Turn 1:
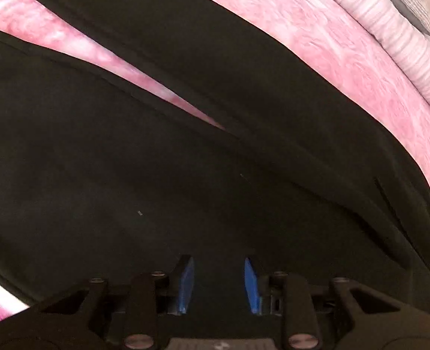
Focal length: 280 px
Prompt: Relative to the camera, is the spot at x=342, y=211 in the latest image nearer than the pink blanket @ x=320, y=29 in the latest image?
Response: yes

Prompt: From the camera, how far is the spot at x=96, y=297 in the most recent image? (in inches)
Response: 3.1

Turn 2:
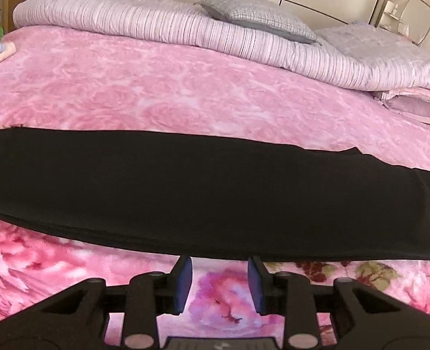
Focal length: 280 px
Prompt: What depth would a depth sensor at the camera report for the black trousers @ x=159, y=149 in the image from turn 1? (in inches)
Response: 8.4

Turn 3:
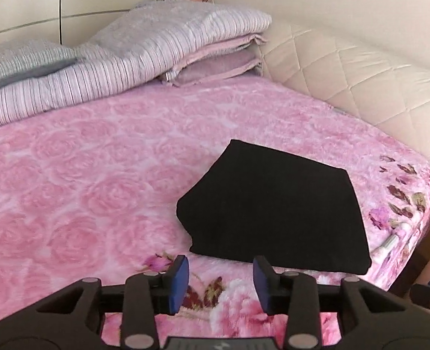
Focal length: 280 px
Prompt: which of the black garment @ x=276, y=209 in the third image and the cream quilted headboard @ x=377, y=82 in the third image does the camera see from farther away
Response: cream quilted headboard

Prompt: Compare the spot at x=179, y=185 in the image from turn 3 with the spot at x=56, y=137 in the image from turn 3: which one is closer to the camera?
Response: spot at x=179, y=185 in the image from turn 3

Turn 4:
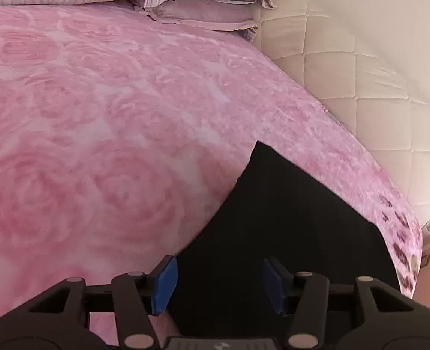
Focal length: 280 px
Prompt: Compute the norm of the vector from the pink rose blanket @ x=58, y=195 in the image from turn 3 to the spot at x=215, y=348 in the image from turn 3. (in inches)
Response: 19.6

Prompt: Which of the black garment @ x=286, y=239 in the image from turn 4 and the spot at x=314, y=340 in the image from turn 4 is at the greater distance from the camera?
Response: black garment @ x=286, y=239 in the image from turn 4

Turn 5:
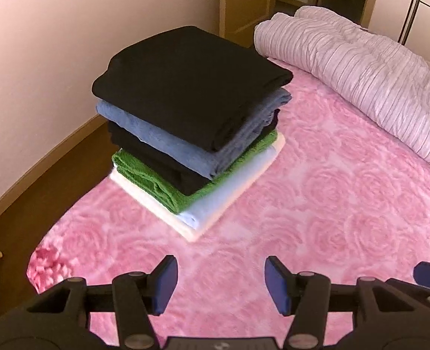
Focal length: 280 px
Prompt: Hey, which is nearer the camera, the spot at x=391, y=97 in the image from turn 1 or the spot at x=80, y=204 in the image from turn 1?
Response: spot at x=80, y=204 in the image from turn 1

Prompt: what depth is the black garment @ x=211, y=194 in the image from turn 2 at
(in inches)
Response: 12.1

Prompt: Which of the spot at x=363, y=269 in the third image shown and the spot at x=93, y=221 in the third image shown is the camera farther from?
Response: spot at x=93, y=221 in the third image shown

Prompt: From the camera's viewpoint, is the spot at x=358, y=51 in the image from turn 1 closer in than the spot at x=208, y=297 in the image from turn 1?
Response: no

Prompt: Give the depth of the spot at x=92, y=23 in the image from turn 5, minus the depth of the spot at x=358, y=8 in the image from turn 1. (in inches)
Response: 22.9

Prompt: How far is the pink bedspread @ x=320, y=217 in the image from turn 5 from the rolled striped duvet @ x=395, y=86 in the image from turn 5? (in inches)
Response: 19.2

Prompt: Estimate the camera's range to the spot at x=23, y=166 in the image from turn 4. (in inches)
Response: 8.7

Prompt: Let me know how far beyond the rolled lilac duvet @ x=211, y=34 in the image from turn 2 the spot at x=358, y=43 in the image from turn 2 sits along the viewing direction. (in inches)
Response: 9.3

